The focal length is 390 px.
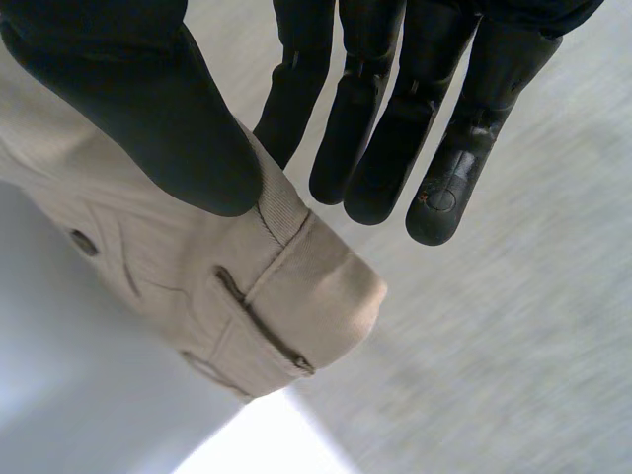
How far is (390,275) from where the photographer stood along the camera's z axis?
56.8 cm

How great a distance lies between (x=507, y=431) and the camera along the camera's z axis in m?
0.537

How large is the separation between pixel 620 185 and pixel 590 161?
4.8cm

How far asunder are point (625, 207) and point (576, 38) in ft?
0.764

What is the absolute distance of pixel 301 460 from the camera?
50.2 centimetres

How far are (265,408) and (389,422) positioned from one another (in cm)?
19.1

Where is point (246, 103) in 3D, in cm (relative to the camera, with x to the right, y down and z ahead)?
(-10.4, -20.6, 61.1)

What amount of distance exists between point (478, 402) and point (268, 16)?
0.653m

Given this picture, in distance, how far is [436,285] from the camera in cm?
55.4

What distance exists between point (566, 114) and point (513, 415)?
41.6 centimetres

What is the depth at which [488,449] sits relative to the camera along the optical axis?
1.779 feet

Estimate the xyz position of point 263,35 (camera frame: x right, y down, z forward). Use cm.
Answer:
(-7.7, -31.0, 60.4)

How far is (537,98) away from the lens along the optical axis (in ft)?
1.709

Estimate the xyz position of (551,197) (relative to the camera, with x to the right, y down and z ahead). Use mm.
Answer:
(322, -50, 520)

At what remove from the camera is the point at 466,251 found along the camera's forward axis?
544 mm

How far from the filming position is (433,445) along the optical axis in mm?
559

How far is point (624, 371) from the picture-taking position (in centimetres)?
50.5

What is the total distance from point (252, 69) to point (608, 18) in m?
0.491
